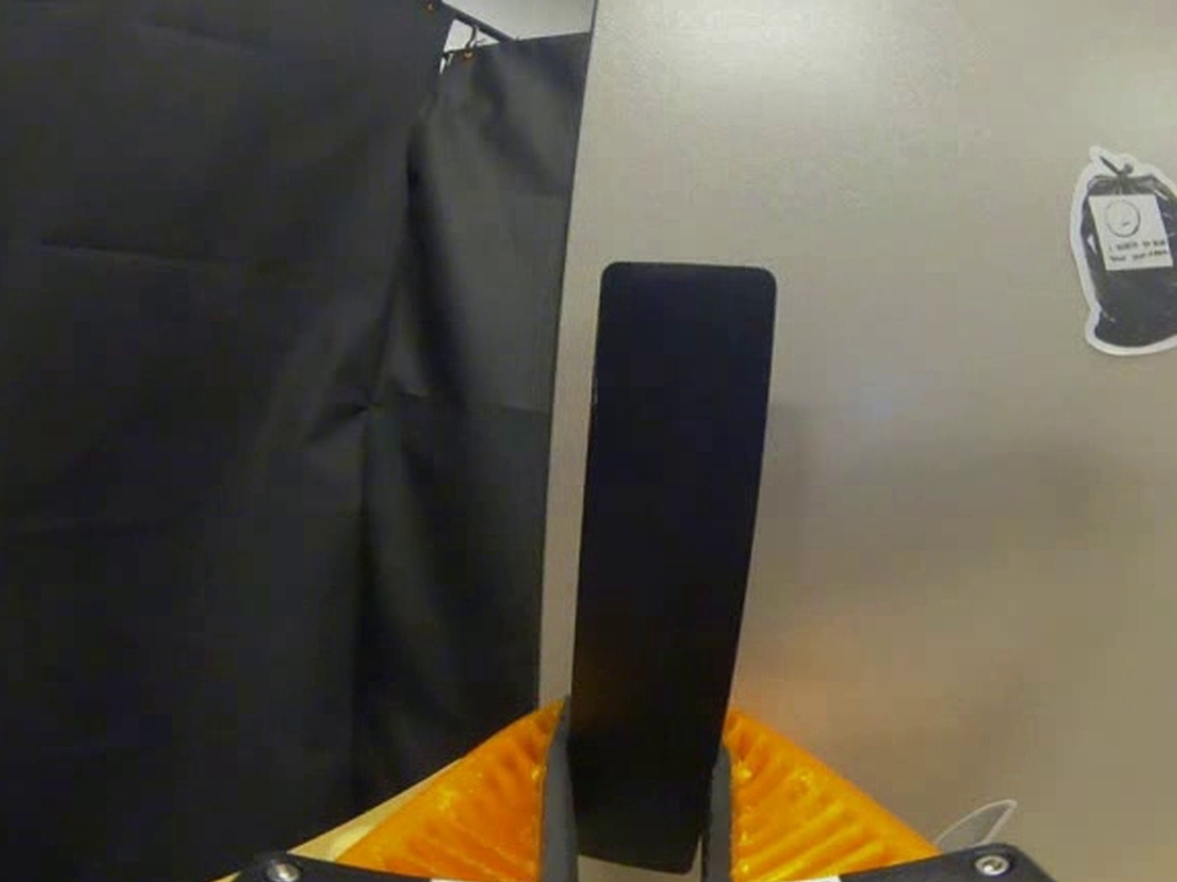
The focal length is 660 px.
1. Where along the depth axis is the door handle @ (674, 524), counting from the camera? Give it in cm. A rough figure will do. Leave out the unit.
12
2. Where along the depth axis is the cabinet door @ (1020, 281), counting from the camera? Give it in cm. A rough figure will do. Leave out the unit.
13
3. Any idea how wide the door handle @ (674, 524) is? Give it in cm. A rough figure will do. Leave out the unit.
3
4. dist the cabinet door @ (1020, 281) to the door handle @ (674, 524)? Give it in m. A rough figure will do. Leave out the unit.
0.10
